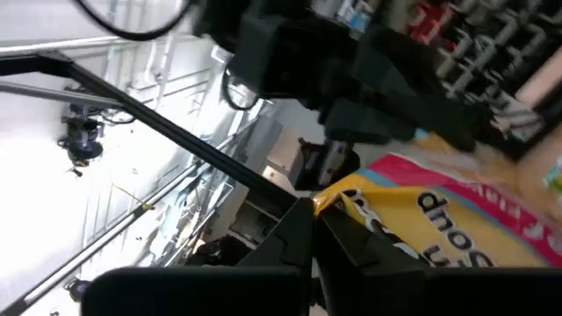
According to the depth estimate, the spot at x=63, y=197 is 2.5 meters from the camera.
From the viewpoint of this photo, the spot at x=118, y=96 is 0.7 meters away.
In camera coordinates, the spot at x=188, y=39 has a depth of 3.4 meters.
